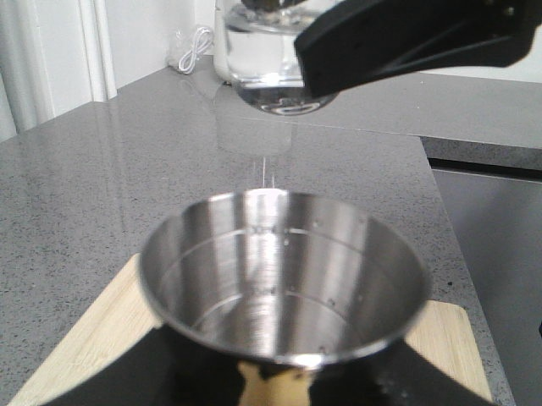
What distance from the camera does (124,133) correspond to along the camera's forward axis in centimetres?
68.0

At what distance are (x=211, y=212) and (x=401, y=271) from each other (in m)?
0.06

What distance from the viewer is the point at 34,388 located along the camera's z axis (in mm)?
250

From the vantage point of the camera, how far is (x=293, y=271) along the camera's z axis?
143 mm

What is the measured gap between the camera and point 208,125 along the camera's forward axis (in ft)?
2.41

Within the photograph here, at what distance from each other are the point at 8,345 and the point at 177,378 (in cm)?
29.6

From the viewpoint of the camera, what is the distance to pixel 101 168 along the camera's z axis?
559mm

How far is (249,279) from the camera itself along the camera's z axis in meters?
0.14

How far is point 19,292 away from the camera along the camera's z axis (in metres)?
0.35

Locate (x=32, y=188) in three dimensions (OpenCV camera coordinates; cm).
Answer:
(-28.4, 0.3, 50.2)

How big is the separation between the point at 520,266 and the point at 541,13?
2.692ft

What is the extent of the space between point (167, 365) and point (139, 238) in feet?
1.21

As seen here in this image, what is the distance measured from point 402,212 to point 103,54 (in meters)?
0.65

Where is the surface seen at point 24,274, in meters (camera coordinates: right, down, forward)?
(-0.214, 0.077, 0.365)

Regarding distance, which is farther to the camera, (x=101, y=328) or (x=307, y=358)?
(x=101, y=328)

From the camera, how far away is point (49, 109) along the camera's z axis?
0.73 metres

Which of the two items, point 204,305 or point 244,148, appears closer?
point 204,305

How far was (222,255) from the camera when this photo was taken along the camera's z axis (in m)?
0.14

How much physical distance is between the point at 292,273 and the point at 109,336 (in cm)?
20.1

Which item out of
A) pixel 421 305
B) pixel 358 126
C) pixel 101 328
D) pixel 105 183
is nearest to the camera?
pixel 421 305

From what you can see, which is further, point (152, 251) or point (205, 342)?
point (152, 251)

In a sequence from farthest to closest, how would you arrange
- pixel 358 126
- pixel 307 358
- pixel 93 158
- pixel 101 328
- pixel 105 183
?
1. pixel 358 126
2. pixel 93 158
3. pixel 105 183
4. pixel 101 328
5. pixel 307 358

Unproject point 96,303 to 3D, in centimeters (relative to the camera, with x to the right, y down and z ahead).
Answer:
(-13.1, 8.8, 31.7)
